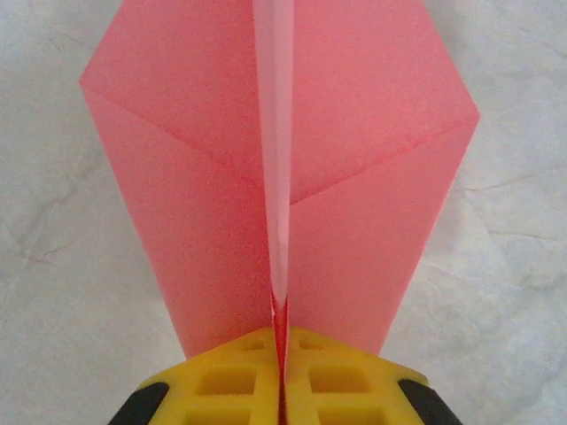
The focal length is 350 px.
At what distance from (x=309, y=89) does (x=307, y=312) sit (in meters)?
0.054

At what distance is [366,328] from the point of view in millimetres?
89

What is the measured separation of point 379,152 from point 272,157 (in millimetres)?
26

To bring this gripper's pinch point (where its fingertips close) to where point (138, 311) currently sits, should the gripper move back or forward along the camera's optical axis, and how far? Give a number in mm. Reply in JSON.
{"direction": "forward", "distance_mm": 23}

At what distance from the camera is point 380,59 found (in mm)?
83

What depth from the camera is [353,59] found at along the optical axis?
82 mm

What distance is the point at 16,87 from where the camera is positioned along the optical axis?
0.349 ft

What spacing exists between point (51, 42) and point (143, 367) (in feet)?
0.357

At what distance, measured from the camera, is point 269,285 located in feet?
0.275

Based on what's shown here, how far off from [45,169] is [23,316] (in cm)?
5.0

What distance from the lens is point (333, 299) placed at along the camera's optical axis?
0.281 feet

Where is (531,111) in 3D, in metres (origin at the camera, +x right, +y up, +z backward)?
(0.086, 0.035, -0.116)

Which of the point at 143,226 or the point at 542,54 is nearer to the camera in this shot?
the point at 143,226

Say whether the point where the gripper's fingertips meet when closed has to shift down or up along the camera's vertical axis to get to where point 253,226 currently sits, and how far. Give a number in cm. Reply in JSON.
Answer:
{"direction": "up", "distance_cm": 3.2}

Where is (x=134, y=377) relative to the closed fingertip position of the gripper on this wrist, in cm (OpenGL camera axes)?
(-5.0, -2.1, -2.6)

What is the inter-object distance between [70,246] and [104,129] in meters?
0.051

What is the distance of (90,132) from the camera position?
109mm

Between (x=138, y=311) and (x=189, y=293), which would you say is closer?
(x=189, y=293)

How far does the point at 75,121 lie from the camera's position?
10.9 cm

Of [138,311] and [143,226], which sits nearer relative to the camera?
[143,226]

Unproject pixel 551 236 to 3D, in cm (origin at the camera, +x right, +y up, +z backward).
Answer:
(9.7, -0.8, -12.2)

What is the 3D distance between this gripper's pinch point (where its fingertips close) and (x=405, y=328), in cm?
5.3

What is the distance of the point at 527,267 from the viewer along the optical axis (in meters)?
0.123

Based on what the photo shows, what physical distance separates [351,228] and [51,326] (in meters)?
0.104

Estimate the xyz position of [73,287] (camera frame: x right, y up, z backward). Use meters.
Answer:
(-0.068, -0.024, -0.114)
